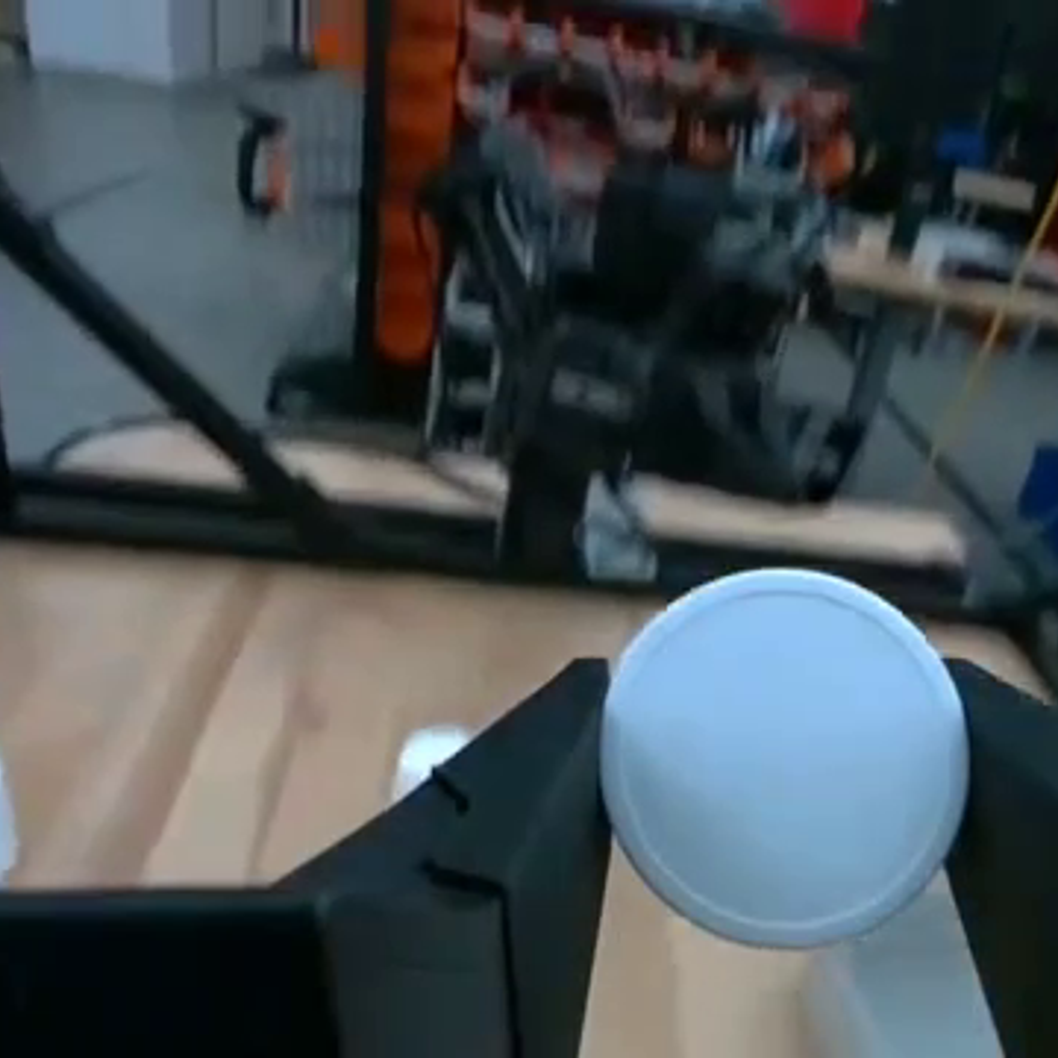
| the round cap at (780, 718) depth (from camera) | 3 inches |
